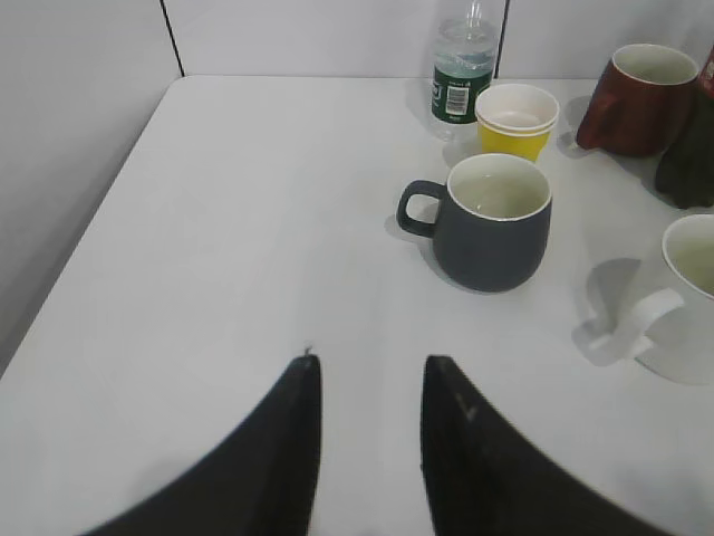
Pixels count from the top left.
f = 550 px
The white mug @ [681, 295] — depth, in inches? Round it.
That's 14 in.
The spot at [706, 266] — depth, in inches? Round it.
That's 16 in.
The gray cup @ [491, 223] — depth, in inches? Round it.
That's 15 in.
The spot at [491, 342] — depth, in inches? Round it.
That's 16 in.
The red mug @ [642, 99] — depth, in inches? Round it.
That's 20 in.
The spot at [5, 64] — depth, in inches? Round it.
That's 18 in.
